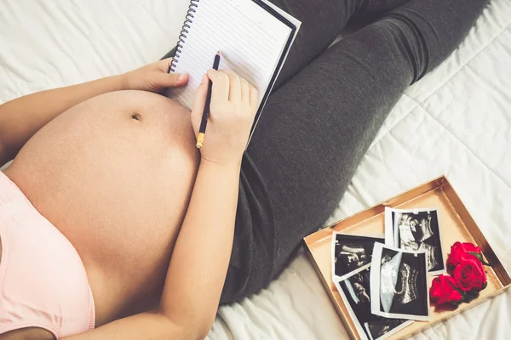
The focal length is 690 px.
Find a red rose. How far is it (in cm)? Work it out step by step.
Pixel: (469, 274)
Endpoints: (465, 253), (473, 290)
Size in pixels = sqrt((473 - 465)^2 + (290 - 253)^2) = 38 px
True size: about 4.9 cm
Depth = focal length * true size / size in pixels = 690 * 4.9 / 38 = 89.0 cm
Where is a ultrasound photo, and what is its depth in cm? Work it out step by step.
Pixel: (399, 284)
Endpoints: (388, 246), (409, 318)
Size in pixels = sqrt((409 - 388)^2 + (318 - 246)^2) = 75 px
True size: about 10.1 cm
Depth = focal length * true size / size in pixels = 690 * 10.1 / 75 = 92.9 cm
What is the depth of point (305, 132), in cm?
93.6
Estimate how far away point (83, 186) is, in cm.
84.1
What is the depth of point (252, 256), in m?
0.895
